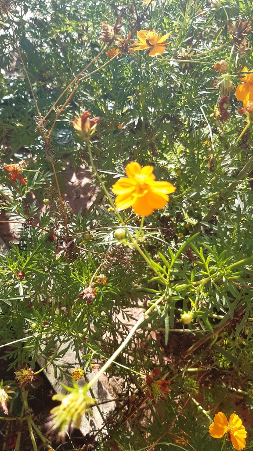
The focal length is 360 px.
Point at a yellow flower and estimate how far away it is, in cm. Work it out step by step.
Position in the image: (141, 190)
Endpoints: (113, 185), (168, 197)
Apparent span = sqrt((168 - 113)**2 + (197 - 185)**2) = 56 px
Physical span ~ 4.9 cm
Depth = focal length * physical span / apparent span = 360 * 4.9 / 56 = 31.5 cm
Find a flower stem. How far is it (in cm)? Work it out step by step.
Position in the image: (124, 342)
Endpoints: (87, 389), (161, 296)
Apparent span = sqrt((161 - 87)**2 + (389 - 296)**2) = 119 px
Physical span ~ 10.0 cm
Depth = focal length * physical span / apparent span = 360 * 10.0 / 119 = 30.3 cm
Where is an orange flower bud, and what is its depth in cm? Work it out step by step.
Position in the image: (85, 125)
Endpoints: (74, 128), (100, 119)
Apparent span = sqrt((100 - 74)**2 + (128 - 119)**2) = 28 px
Physical span ~ 2.5 cm
Depth = focal length * physical span / apparent span = 360 * 2.5 / 28 = 32.1 cm
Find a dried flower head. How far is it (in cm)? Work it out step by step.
Position in the image: (69, 410)
Endpoints: (52, 431), (86, 385)
Apparent span = sqrt((86 - 52)**2 + (431 - 385)**2) = 57 px
Physical span ~ 3.8 cm
Depth = focal length * physical span / apparent span = 360 * 3.8 / 57 = 24.0 cm
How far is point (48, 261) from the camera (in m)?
0.49
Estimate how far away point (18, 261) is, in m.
0.46
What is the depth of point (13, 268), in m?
0.46
